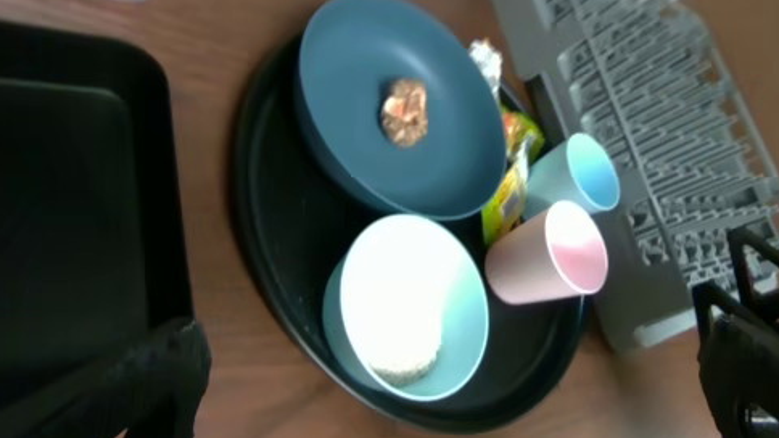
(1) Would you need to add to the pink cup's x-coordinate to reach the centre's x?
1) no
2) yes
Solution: 1
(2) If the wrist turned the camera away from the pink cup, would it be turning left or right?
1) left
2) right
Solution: 1
